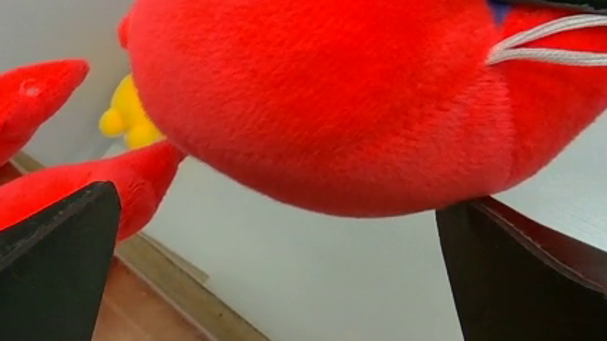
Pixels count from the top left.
How far off are the gripper fingertips from the held shark at (x=364, y=23), in cm?
=> 6.3
